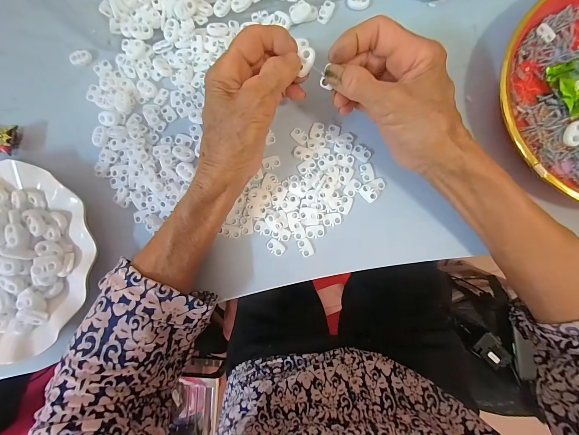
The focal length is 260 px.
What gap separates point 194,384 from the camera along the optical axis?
0.79 meters

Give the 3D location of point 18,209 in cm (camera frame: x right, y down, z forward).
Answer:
(-25.9, -0.7, 25.2)

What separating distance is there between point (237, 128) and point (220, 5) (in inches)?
6.91

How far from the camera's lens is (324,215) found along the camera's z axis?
0.26 meters

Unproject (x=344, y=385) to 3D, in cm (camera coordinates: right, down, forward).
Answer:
(6.8, 20.8, 32.6)

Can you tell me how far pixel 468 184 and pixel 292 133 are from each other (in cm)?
16.3

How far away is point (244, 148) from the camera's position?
19.4cm

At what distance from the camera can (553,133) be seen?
0.812 ft

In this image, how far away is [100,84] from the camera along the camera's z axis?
280 millimetres

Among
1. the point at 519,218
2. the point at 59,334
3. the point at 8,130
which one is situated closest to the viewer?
the point at 519,218

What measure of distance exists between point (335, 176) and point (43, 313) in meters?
0.30

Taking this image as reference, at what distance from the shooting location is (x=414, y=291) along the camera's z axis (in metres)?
0.45

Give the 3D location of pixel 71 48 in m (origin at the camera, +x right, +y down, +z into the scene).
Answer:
(-0.237, -0.183, 0.286)

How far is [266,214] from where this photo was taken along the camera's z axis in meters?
0.26

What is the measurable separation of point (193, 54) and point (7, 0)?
8.80 inches

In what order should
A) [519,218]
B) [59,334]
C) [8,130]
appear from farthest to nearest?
[8,130], [59,334], [519,218]

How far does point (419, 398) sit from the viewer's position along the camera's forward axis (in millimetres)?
310

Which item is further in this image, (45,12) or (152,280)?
(45,12)

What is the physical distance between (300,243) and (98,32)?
30.5cm

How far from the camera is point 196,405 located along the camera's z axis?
77.5cm

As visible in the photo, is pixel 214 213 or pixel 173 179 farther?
pixel 173 179

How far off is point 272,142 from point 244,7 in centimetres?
14.1
